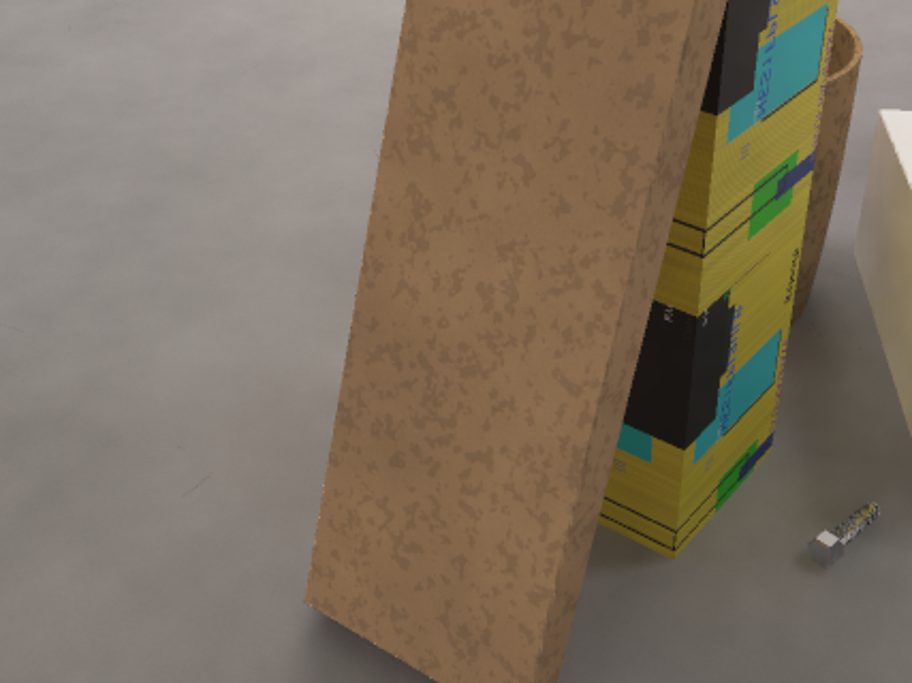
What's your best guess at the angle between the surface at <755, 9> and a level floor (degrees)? 90
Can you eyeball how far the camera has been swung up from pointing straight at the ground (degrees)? 55
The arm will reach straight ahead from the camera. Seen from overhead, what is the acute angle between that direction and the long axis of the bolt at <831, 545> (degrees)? 50
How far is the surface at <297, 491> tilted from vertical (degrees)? 90
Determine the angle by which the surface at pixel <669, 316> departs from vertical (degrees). 0
